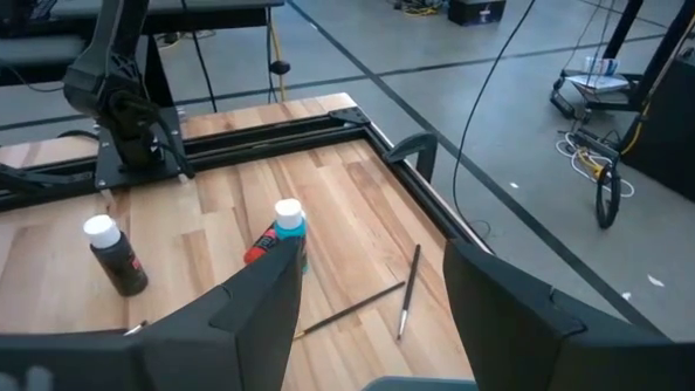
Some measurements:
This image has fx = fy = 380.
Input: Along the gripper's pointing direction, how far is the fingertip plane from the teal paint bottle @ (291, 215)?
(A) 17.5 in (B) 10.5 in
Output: (B) 10.5 in
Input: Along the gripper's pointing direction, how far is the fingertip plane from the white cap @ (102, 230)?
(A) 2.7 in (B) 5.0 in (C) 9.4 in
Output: (C) 9.4 in
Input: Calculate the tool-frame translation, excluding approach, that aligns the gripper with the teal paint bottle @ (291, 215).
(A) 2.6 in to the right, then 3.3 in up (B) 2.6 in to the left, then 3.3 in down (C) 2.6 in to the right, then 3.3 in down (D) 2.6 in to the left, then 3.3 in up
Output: (B) 2.6 in to the left, then 3.3 in down
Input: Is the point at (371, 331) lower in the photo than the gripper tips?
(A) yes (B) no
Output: (A) yes
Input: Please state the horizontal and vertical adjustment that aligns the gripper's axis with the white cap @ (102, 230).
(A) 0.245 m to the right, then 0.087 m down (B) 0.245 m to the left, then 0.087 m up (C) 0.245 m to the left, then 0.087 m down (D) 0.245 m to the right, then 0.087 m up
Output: (C) 0.245 m to the left, then 0.087 m down
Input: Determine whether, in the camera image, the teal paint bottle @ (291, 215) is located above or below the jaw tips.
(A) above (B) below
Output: (A) above
